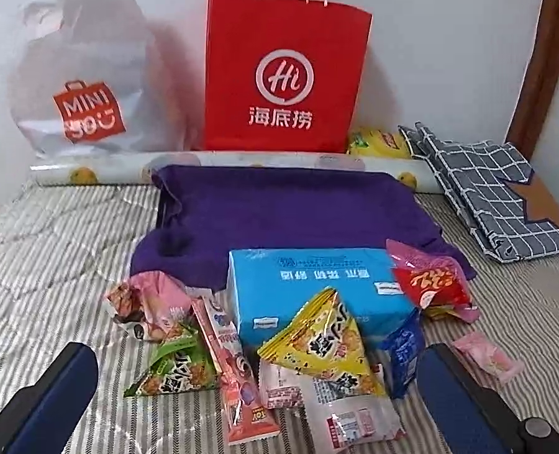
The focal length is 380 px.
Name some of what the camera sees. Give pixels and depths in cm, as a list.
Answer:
- green packet (175, 368): 24.5 cm
- long pink packet (237, 371): 25.1 cm
- yellow triangular packet (324, 346): 25.0 cm
- white plastic bag (82, 67): 41.5 cm
- red packet (436, 287): 29.7 cm
- red bag (287, 73): 52.1 cm

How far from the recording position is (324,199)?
529mm

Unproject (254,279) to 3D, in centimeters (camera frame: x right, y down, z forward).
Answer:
(-2.0, 4.1, 30.2)

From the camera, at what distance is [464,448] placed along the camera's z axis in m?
0.074

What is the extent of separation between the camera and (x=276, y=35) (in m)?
0.486

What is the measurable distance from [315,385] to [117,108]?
0.428m

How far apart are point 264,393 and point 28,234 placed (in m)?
0.347

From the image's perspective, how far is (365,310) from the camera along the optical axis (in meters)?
0.292

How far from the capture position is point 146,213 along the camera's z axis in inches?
18.35

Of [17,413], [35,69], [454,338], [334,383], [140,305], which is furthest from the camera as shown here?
[35,69]

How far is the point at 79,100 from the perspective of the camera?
45.3 cm

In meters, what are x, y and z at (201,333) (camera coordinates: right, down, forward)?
(-0.056, 0.078, 0.267)

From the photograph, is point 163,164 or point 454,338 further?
point 163,164

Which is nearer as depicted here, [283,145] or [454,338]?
[454,338]

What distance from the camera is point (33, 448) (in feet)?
0.199

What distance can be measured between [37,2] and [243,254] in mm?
389

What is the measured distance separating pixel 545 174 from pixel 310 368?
0.750 metres

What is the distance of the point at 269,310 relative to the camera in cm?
27.8
